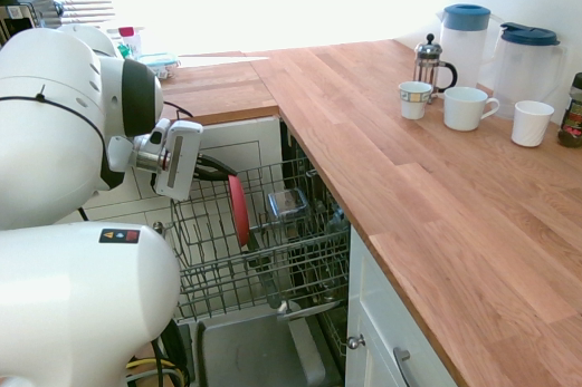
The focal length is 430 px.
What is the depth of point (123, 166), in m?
0.920
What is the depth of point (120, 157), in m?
0.907
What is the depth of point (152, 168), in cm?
101.8
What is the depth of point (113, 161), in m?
0.894
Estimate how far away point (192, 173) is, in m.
1.062
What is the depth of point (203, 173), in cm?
106.4
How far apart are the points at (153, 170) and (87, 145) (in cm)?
26.9
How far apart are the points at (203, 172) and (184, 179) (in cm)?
4.9
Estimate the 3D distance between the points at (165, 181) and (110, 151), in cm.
18.7
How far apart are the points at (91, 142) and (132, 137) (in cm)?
17.8
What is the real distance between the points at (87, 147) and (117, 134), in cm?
15.1
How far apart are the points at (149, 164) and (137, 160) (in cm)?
2.6
